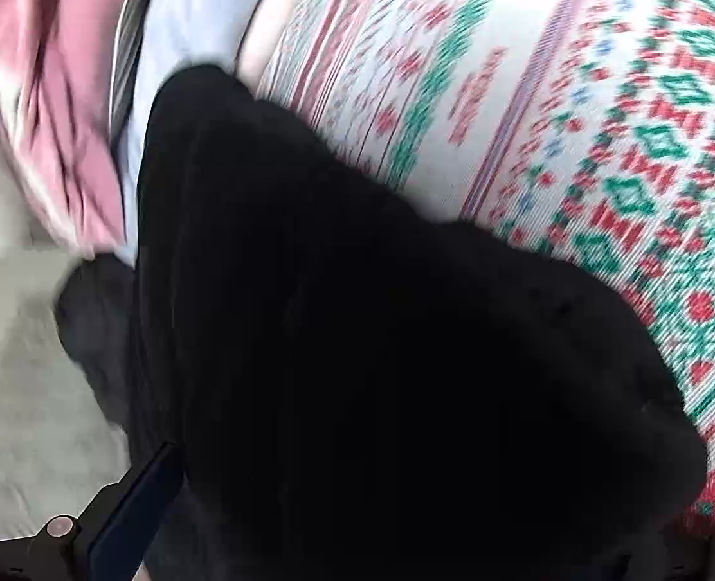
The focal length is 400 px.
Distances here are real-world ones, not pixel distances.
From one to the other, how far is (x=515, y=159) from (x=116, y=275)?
30.13 inches

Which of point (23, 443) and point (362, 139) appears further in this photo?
point (23, 443)

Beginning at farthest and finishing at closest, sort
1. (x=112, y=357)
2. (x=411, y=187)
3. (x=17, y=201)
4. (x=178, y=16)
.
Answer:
(x=112, y=357)
(x=17, y=201)
(x=178, y=16)
(x=411, y=187)

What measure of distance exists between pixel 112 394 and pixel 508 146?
31.60 inches

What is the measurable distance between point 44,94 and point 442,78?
1.260 ft

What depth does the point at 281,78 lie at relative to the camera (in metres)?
0.296

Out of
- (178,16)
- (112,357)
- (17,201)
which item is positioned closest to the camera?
(178,16)

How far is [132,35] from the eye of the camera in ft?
0.942

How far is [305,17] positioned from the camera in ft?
0.866

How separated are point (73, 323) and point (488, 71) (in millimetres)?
837

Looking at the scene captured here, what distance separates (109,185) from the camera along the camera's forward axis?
38.9 centimetres

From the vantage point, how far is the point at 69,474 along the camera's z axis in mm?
786

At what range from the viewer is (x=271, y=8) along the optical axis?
10.88 inches

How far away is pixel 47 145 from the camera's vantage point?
31.2 centimetres

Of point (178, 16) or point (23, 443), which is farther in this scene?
point (23, 443)

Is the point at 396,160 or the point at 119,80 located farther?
the point at 119,80

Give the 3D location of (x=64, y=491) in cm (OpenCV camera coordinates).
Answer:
(-78.1, 51.9, 74.3)

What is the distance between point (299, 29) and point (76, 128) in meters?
0.256

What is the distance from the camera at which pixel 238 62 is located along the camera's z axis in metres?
0.322

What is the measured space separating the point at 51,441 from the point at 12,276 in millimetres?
1015

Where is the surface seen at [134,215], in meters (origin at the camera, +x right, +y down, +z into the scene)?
(-0.271, -0.096, 0.426)

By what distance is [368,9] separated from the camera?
192 millimetres

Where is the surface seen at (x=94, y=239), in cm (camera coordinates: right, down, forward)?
(-33.4, -7.2, 42.7)
